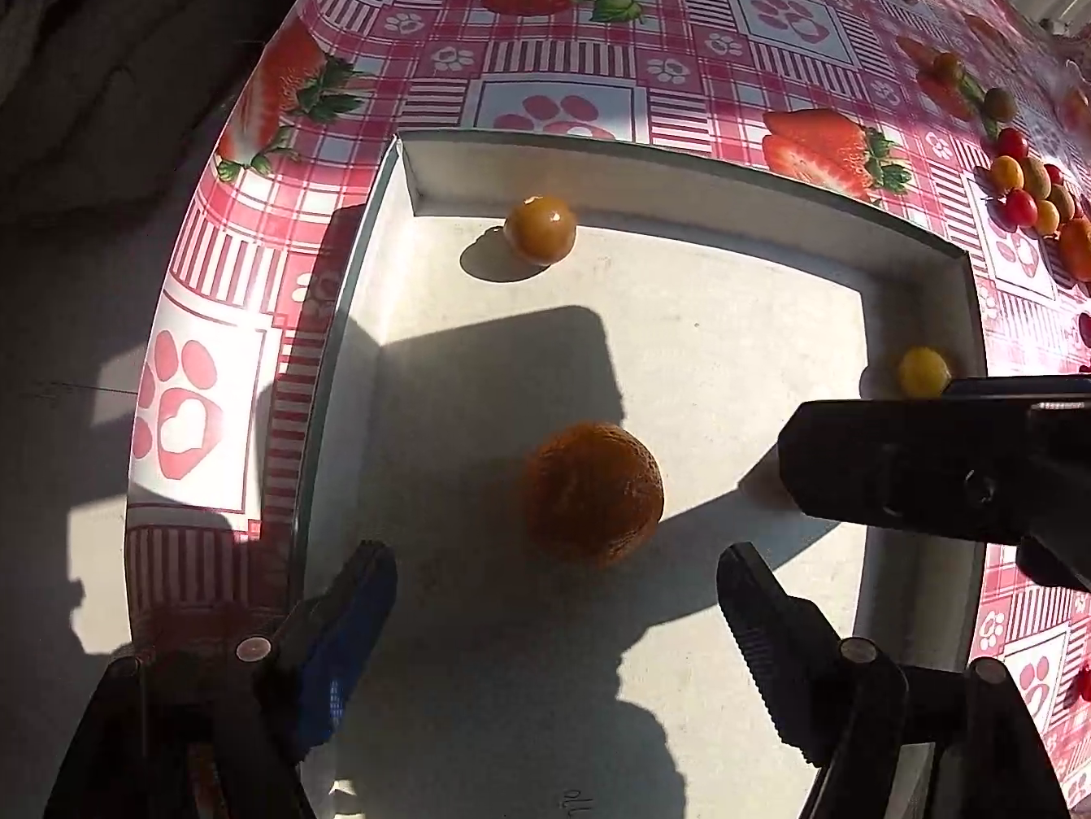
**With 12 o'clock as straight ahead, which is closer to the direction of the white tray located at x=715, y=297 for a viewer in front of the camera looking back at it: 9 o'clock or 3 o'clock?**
9 o'clock

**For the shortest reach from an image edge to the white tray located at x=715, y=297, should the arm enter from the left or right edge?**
right

